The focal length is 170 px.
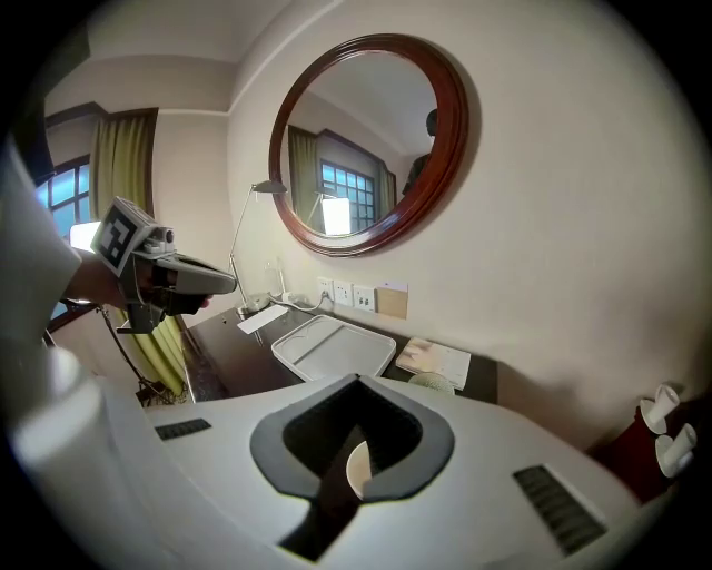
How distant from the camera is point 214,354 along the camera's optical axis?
454mm

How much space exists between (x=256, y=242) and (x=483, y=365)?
125.7 centimetres

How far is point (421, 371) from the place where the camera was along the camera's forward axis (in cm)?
36.6

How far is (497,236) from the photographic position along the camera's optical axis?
29.8cm

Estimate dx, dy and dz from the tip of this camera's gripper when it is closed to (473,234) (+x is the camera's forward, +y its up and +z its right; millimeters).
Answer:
(222, 174, 271)

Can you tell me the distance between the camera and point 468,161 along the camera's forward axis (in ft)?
0.91

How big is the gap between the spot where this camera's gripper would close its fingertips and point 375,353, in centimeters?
36.2

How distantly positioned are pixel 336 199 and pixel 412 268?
1.070 ft

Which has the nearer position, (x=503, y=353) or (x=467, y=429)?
(x=467, y=429)

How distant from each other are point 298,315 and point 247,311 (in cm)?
28.9

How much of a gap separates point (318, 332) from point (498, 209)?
593mm

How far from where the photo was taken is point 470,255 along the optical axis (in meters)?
0.35

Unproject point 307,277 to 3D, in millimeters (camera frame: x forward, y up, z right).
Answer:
(739, 43, -226)

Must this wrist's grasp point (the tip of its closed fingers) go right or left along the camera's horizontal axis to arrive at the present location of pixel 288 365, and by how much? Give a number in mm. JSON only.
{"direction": "left", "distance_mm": 176}

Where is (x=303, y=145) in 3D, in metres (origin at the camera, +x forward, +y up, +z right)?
(0.513, 0.544, -0.208)

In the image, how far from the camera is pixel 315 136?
0.47 m

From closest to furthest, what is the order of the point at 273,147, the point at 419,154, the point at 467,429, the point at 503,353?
the point at 467,429, the point at 419,154, the point at 503,353, the point at 273,147

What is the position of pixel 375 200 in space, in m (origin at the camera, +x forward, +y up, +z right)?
(0.431, 0.239, 0.049)

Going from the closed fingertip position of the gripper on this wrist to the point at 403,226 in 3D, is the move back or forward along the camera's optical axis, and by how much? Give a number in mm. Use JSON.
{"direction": "forward", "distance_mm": 293}

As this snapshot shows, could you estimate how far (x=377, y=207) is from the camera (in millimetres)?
434

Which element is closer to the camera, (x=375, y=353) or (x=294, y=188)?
(x=375, y=353)

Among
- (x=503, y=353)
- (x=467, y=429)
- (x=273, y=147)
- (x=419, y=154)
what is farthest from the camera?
(x=273, y=147)

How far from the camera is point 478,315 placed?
37.3cm

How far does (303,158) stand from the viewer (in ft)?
1.75

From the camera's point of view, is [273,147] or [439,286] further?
[273,147]

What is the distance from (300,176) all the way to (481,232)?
64.1 centimetres

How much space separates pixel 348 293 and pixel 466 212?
1.457ft
